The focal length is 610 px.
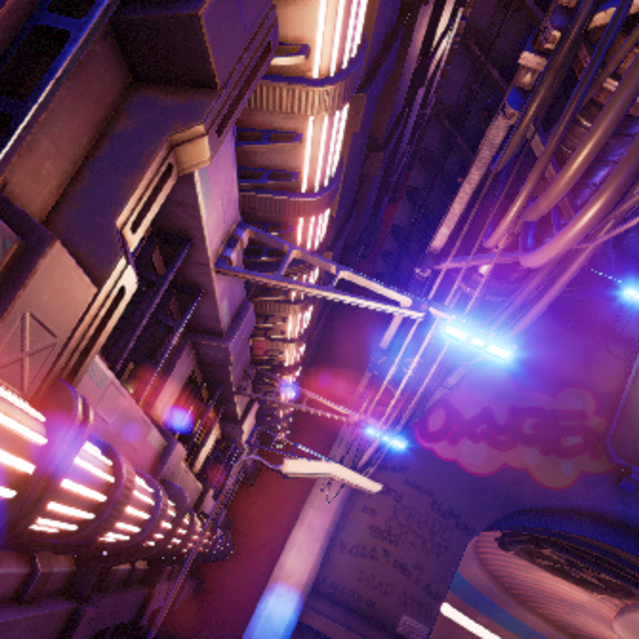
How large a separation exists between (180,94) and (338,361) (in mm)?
21289

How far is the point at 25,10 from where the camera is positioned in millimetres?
3267

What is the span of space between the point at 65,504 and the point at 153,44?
2909 mm

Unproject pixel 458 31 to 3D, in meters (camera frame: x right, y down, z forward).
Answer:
(4.27, -9.06, 22.00)

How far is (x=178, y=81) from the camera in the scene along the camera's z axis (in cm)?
397

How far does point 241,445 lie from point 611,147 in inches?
428

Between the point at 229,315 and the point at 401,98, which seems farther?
the point at 401,98

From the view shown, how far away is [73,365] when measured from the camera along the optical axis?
3504 millimetres

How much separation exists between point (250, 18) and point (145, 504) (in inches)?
172

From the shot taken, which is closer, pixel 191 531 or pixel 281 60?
pixel 281 60

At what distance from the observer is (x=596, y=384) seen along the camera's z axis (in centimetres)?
2331

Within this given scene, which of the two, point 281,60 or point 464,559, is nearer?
point 281,60

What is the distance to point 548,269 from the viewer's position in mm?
7961

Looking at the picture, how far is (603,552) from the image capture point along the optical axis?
25537 mm

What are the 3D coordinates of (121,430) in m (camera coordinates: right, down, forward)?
(-2.03, 1.14, 5.91)

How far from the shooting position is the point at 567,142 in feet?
28.2

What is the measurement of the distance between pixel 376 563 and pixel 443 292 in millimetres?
11139

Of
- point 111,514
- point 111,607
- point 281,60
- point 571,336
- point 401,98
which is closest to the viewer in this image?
point 111,514

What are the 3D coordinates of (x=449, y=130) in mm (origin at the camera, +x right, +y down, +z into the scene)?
(2707, -3981, 14561)

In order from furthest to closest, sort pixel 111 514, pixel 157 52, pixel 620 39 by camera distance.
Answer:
1. pixel 620 39
2. pixel 111 514
3. pixel 157 52

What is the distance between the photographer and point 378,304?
21.9 ft

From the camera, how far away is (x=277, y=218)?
8.44 metres

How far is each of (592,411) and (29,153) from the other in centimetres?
2294
